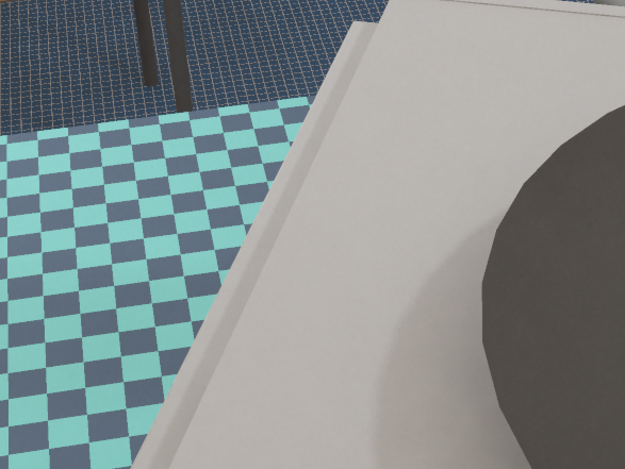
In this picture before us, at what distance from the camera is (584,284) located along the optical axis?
0.310m

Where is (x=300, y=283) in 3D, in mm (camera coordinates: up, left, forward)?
(-12, 3, 336)

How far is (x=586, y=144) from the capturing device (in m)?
0.341

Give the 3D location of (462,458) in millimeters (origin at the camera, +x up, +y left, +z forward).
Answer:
(-47, -31, 290)

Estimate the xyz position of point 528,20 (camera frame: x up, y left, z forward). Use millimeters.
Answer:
(66, -66, 430)

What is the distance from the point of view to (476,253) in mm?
342

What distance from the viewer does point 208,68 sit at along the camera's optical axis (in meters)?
2.773

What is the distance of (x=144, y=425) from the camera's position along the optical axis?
2.345 feet

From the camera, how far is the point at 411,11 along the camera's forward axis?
0.437 m

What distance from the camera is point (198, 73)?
9.051 ft

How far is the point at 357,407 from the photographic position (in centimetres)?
30.2

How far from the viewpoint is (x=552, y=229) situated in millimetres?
319
